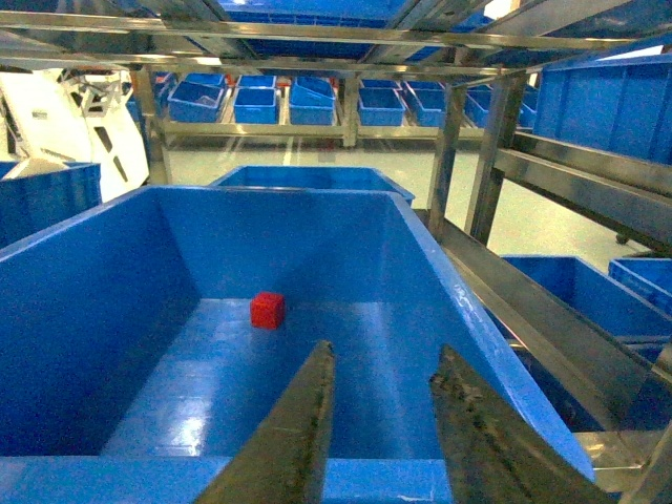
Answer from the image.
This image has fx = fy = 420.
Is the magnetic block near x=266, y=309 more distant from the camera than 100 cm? No.
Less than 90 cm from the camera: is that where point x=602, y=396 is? Yes.
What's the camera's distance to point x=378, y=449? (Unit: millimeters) It's 376 mm away.
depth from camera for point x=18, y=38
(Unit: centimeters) I'd say 53 cm.
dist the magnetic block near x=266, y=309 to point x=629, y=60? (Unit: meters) They're about 0.71 m apart.
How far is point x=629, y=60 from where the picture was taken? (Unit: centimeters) Approximately 69 cm.
